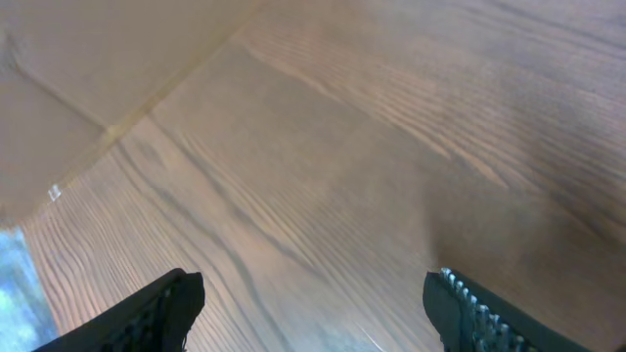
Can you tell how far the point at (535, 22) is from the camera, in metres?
Somewhere near 0.387 m.
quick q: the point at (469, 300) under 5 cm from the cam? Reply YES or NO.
NO
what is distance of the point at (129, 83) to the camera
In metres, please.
0.516 m, roughly.
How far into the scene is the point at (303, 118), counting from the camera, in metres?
Estimated at 0.426 m.
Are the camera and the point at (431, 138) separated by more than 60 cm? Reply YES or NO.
NO
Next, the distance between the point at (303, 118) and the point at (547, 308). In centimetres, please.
About 32.4 cm apart.
